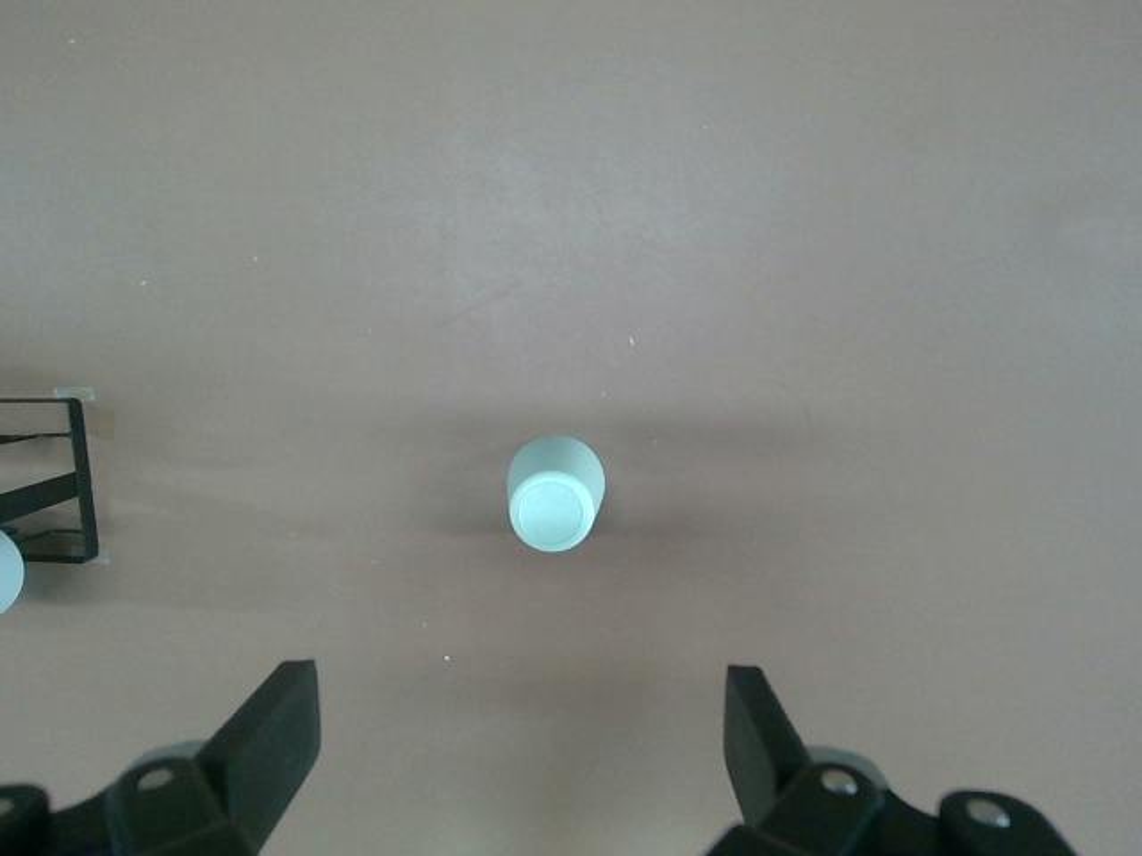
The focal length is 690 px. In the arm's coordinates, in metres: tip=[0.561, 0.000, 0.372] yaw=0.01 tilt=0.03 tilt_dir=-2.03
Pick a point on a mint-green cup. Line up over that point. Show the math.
Mint-green cup: pixel (557, 482)
Spot straight below the gripper: (564, 439)
Offset right in the picture ≈ -0.003 m
Offset up in the picture ≈ -0.017 m
Picture right, in the arm's axes = (cos(yaw), sin(yaw)) = (cos(0.01), sin(0.01)) = (1.000, 0.010)
Picture up, in the arm's axes = (-sin(yaw), cos(yaw)) = (-0.010, 1.000)
Move = offset right × picture right + offset up × picture up = -0.003 × (1.000, 0.010) + (-0.017) × (-0.010, 1.000) = (-0.003, -0.017) m
Target = tip + move = (0.561, 0.000) + (-0.003, -0.017) = (0.558, -0.017) m
Length of the move = √((-0.003)² + (-0.017)²) = 0.017 m
Already lined up (within 0.02 m)? 0.017 < 0.02, so yes
